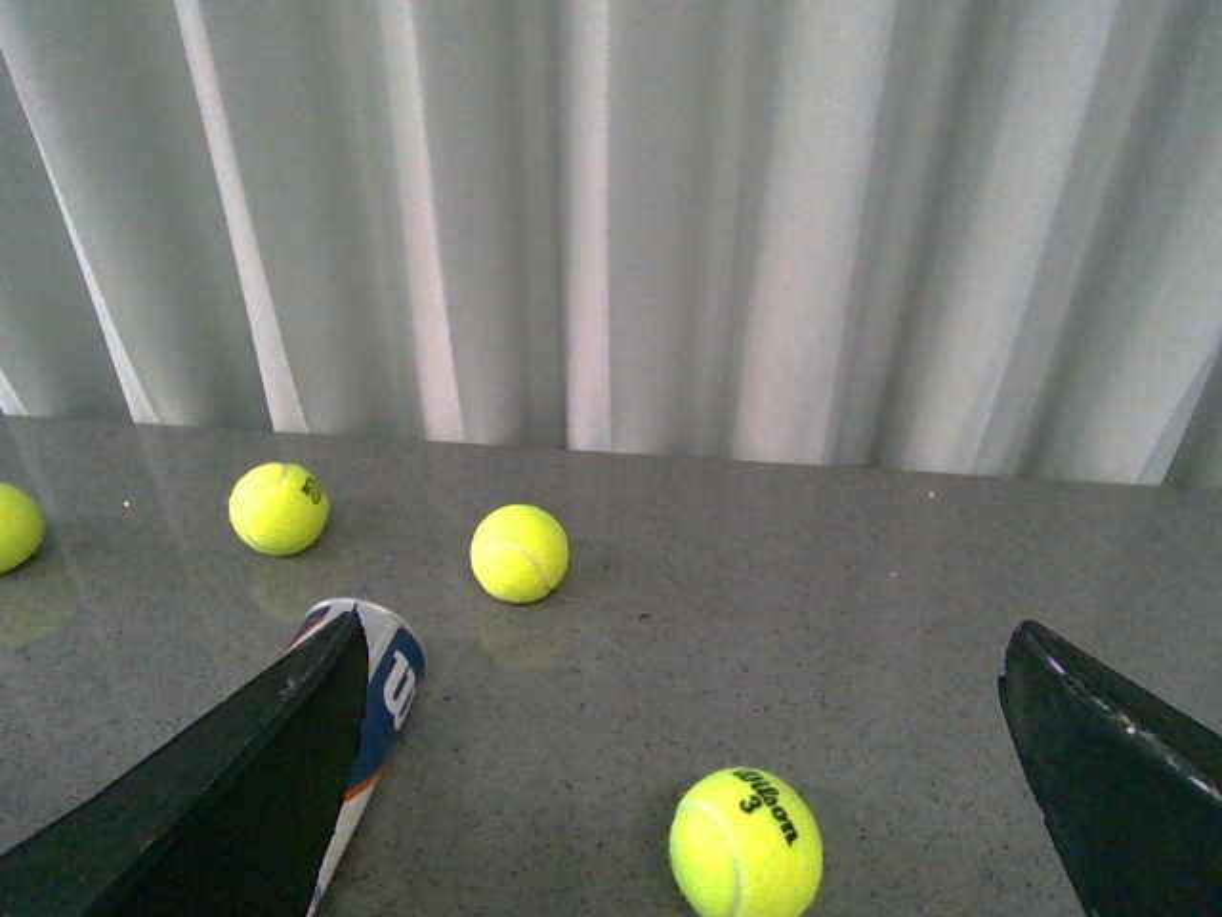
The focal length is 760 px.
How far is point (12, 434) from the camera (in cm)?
73.0
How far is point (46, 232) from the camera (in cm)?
66.6
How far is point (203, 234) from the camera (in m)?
0.672
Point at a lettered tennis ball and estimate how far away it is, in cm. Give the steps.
Location: (745, 841)
Edge pixels: (669, 841), (821, 841)
Span in the image = 821 - 669 = 152 px
Real span: about 6.6 cm
Distance from the camera = focal length * real span / span in the image = 760 * 6.6 / 152 = 33.0 cm
